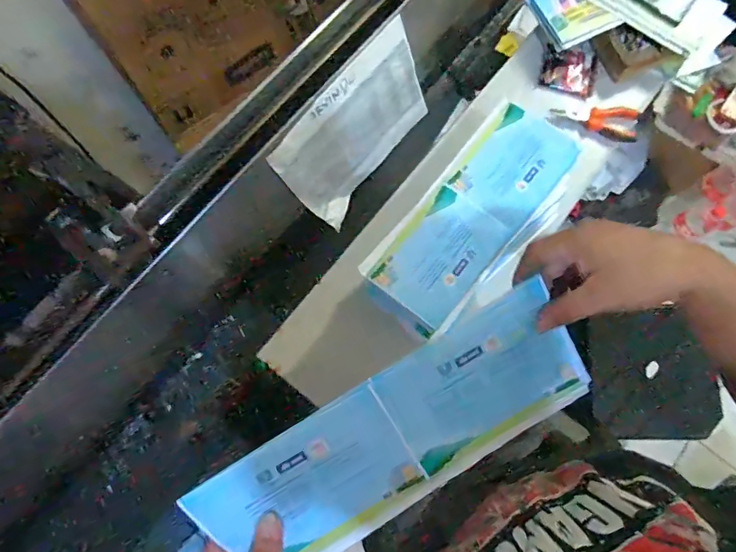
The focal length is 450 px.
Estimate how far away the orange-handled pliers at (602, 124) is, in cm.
77.3
